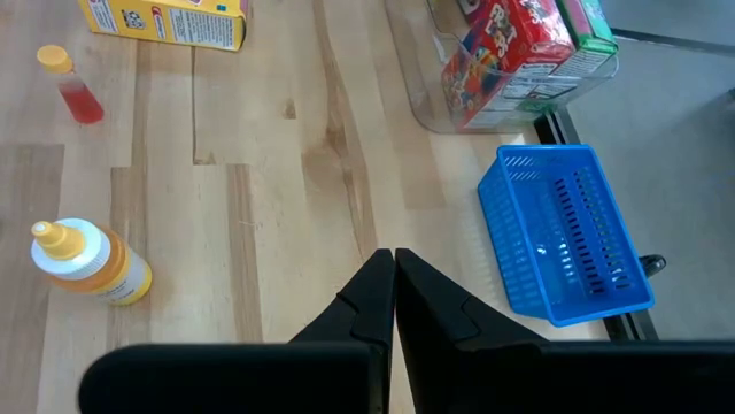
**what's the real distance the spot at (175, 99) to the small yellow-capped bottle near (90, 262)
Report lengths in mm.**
The estimated distance from the small yellow-capped bottle near (90, 262) to the spot at (175, 99) is 185 mm.

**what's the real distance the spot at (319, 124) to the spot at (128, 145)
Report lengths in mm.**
The estimated distance from the spot at (128, 145) to the spot at (319, 124) is 157 mm.

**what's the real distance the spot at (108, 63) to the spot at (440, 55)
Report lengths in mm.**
The estimated distance from the spot at (440, 55) to the spot at (108, 63) is 327 mm.

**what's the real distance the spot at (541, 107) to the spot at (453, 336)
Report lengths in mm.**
The estimated distance from the spot at (453, 336) to the spot at (541, 107) is 348 mm.

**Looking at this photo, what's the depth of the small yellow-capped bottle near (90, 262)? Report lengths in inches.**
Seen from the camera, the small yellow-capped bottle near (90, 262) lies at a depth of 7.0 in.

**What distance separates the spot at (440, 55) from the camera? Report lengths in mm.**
The camera sees the spot at (440, 55) at a depth of 428 mm.

